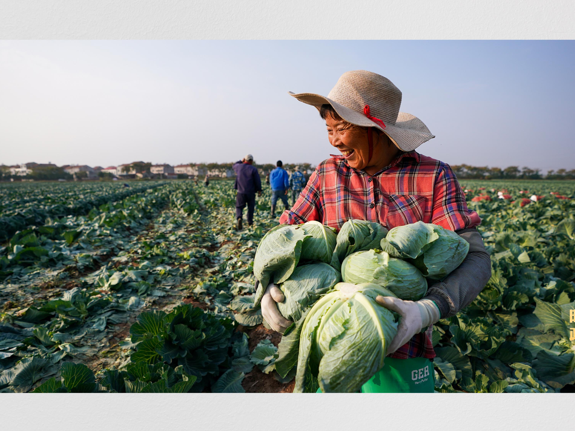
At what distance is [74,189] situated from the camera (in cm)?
3329

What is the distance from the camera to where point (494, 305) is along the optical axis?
13.2 feet

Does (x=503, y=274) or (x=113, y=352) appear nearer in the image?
(x=113, y=352)

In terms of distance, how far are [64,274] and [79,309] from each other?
7.51 feet

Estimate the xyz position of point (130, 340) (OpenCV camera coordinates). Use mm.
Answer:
(-1792, 1419, 3717)

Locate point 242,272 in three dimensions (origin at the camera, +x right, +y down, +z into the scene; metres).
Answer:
(-0.79, 1.01, 5.81)

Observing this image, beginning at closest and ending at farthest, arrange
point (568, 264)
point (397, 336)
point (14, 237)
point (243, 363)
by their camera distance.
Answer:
point (397, 336), point (243, 363), point (568, 264), point (14, 237)

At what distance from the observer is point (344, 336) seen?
122cm

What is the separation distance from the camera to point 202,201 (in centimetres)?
2064

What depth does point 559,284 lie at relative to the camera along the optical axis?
4.25 m

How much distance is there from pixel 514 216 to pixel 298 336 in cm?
1245

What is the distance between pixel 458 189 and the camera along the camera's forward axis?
170 cm

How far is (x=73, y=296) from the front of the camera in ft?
14.3

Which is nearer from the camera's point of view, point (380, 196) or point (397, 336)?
point (397, 336)

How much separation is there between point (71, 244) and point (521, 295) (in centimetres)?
879

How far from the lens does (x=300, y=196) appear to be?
6.77ft

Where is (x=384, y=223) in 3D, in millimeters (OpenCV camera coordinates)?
(526, 45, 1793)

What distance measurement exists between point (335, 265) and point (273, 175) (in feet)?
32.4

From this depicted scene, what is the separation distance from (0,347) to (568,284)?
6.65 metres

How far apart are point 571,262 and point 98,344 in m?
6.84

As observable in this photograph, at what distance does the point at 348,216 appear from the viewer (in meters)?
1.88

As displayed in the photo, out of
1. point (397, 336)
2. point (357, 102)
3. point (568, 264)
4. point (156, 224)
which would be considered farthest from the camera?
point (156, 224)
